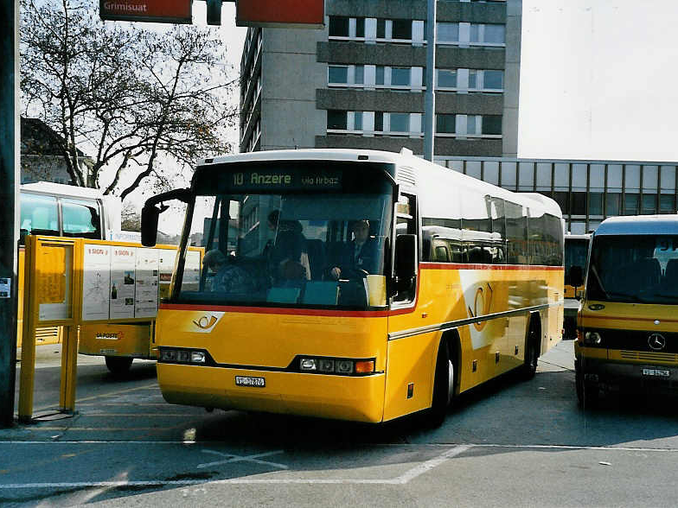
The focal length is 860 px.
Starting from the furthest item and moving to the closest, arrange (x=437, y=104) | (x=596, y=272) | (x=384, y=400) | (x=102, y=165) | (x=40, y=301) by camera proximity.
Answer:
(x=437, y=104) → (x=102, y=165) → (x=596, y=272) → (x=40, y=301) → (x=384, y=400)

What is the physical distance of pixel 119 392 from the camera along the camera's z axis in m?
12.3

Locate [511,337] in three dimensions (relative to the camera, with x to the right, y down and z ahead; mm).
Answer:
(2607, 1261, 13112)

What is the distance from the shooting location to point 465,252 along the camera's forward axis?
425 inches

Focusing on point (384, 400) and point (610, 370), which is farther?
point (610, 370)

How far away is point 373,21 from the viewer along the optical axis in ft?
200

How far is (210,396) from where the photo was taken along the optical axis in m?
8.38

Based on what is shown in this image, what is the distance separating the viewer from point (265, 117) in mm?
60125

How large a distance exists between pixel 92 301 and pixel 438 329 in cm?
431

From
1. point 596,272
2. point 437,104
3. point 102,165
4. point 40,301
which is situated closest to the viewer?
point 40,301

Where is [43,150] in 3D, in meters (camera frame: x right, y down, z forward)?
(-9.43, -3.30, 27.39)

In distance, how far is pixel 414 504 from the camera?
6.62 m

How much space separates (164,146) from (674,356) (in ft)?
68.6

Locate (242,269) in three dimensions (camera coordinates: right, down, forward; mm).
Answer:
(-942, 156, 8420)

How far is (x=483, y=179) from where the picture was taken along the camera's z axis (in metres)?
59.8

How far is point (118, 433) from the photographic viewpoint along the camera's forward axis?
922 cm

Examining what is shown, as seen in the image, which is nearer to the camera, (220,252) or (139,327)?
(220,252)

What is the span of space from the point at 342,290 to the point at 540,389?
646 centimetres

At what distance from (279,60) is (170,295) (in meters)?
53.5

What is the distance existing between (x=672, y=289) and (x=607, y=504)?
16.0ft

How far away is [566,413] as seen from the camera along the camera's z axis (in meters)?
11.1

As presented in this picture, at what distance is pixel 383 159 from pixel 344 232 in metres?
0.86
